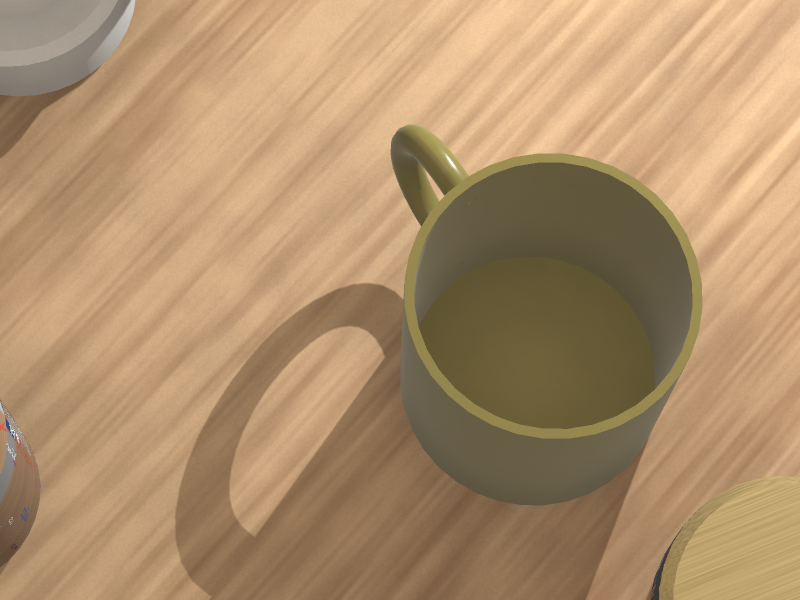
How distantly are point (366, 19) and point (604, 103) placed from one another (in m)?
0.091

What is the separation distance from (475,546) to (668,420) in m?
0.080

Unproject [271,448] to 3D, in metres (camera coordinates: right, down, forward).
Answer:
(-0.044, 0.050, 0.760)

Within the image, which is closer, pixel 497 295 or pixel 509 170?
pixel 509 170

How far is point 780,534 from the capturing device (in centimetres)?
71.8

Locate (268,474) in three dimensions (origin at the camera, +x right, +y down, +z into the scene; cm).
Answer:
(-4.5, 5.9, 75.7)

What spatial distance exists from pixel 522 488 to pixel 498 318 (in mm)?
68

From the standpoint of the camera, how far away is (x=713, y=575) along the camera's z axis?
2.342ft

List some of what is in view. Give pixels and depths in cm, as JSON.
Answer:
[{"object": "mug", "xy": [539, 318], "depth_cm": 77.0}]

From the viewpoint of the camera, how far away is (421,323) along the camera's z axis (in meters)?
0.769

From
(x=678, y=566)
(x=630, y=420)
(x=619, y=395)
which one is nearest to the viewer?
(x=630, y=420)

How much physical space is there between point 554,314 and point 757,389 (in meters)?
0.074

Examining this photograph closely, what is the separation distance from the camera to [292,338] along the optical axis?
2.530 feet

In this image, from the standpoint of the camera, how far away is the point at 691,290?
26.64 inches

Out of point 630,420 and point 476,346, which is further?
point 476,346

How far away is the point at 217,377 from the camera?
767 mm

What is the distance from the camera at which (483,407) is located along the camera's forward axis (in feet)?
2.496

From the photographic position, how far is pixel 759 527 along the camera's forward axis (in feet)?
2.357
